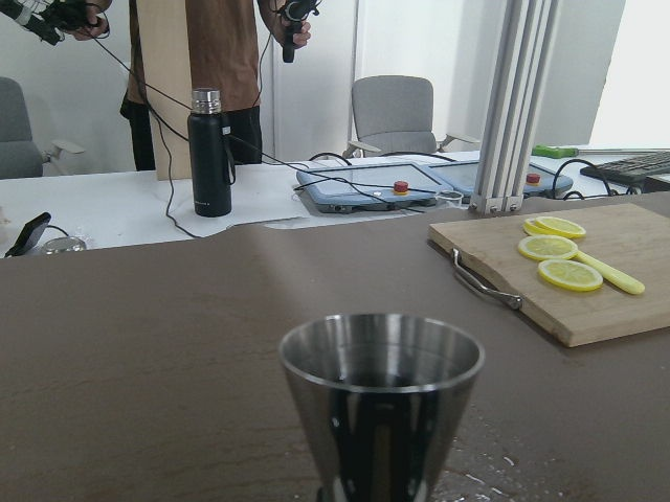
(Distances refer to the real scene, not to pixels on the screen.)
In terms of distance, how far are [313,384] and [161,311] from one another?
0.32 m

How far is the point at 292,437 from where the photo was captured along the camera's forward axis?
0.31 meters

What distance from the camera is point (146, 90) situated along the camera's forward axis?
1031 millimetres

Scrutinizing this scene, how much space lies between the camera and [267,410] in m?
0.33

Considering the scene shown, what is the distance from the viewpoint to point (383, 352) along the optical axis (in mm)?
189

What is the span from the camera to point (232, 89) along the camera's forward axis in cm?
144.1

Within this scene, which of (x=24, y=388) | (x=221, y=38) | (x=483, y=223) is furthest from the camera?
(x=221, y=38)

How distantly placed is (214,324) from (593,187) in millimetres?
1068

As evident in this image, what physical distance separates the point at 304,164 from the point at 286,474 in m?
1.04

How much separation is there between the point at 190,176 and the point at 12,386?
2.771 feet

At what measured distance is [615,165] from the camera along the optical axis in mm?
1267

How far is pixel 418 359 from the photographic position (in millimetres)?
187

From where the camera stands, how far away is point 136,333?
401mm

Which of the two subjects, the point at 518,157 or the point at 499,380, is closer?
the point at 499,380

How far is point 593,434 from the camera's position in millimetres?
316

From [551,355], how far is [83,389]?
0.35 m

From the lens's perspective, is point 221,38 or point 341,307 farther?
point 221,38

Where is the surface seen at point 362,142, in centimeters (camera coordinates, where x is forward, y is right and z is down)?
(210.2, 11.7, -48.0)

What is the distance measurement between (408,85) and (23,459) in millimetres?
2226

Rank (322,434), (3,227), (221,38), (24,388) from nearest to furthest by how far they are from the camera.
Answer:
(322,434)
(24,388)
(3,227)
(221,38)

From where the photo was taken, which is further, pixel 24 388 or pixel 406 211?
pixel 406 211

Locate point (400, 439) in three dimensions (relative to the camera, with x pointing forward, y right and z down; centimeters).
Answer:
(15.5, 2.1, 5.9)

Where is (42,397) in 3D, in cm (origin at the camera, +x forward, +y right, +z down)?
(33.1, -20.0, 9.8)
